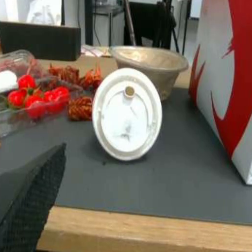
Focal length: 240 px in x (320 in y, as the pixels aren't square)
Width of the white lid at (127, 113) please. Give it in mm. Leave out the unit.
91
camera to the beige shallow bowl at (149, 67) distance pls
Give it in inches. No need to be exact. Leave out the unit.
17
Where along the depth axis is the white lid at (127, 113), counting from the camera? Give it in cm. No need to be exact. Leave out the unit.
30
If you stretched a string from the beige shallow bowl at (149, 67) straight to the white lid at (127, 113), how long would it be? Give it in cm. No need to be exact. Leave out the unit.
16
